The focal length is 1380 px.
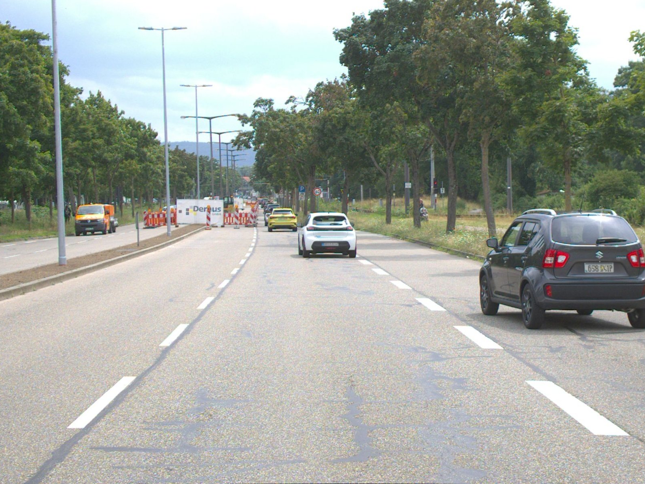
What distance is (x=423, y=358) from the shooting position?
48.0ft

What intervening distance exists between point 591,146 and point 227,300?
14.0 metres

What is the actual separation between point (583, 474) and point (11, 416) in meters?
4.44

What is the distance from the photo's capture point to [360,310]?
70.3ft

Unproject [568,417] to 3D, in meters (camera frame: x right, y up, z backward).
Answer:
(1.89, -1.34, -10.61)

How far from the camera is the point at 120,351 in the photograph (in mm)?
15250

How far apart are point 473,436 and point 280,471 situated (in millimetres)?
1906

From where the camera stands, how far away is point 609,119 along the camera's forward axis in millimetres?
36173

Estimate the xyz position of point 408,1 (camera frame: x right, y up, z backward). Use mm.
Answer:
(3699, 10248, -59061)

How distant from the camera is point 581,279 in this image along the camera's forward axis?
17190 mm

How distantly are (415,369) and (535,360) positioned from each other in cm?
170

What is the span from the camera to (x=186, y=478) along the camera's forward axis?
8.23 metres

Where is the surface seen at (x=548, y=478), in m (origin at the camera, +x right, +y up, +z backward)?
(1.34, -1.40, -8.19)

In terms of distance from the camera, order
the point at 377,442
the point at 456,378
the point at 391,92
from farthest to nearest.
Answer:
the point at 391,92, the point at 456,378, the point at 377,442

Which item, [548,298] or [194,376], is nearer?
[194,376]

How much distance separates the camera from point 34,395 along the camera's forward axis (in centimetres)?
1167

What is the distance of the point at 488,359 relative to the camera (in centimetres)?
1459

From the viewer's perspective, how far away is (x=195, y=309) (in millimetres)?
21438

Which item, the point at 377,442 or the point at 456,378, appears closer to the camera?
the point at 377,442

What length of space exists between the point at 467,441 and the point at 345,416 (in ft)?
4.21

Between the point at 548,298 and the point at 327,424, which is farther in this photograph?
the point at 548,298

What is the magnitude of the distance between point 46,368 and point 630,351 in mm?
6486

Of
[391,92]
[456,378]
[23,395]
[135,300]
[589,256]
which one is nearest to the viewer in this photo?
[23,395]
